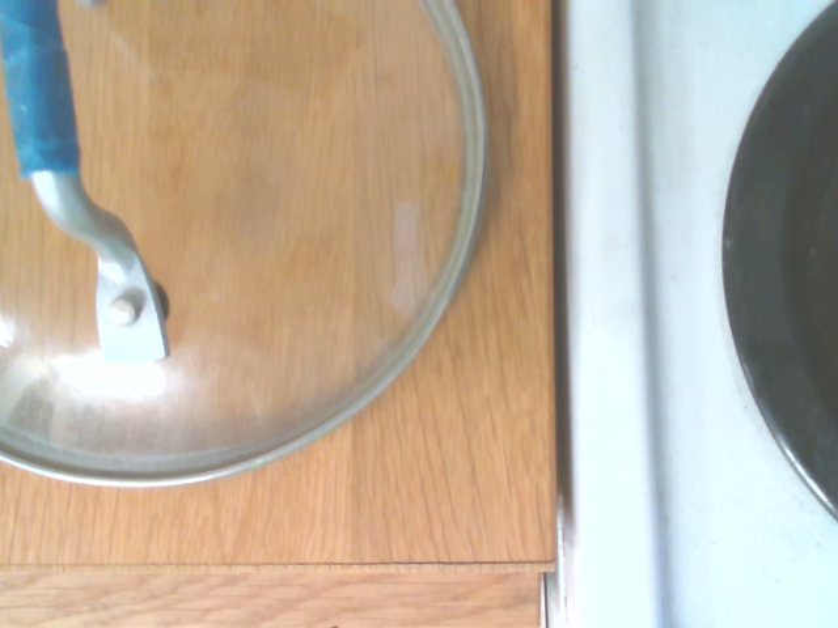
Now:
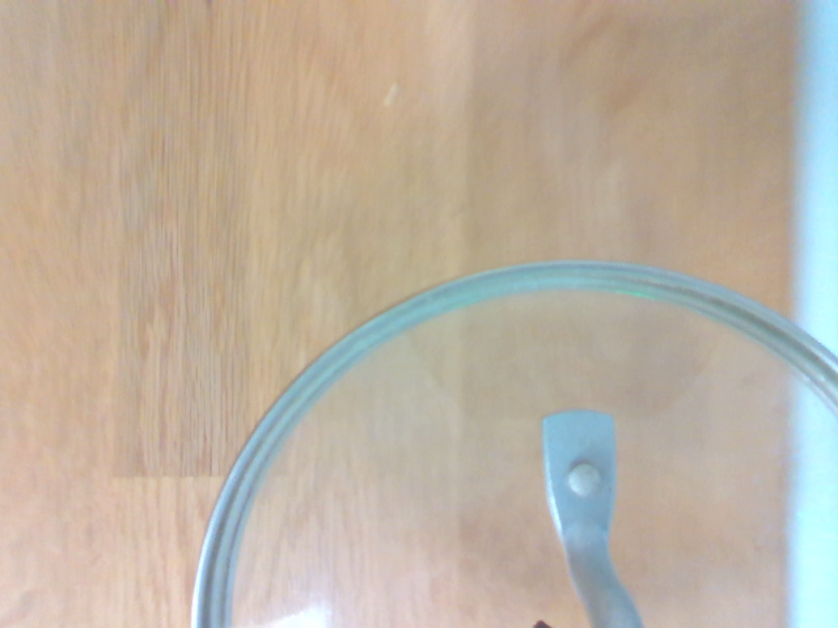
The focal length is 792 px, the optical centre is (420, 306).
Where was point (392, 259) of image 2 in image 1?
out of view
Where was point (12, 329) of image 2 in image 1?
out of view
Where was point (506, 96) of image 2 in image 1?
out of view
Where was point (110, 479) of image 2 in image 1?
out of view
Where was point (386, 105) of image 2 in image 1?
out of view
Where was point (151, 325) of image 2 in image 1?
out of view
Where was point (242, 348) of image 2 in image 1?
out of view
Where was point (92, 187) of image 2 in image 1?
out of view
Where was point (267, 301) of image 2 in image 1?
out of view
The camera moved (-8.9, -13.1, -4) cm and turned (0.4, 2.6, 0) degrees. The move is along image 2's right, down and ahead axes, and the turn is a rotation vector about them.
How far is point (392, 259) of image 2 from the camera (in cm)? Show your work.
Same point in image 1: out of view, so can't triangulate
Estimated depth ≈ 24.2 cm
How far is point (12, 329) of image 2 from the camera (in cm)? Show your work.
Same point in image 1: out of view, so can't triangulate
Estimated depth ≈ 24.0 cm
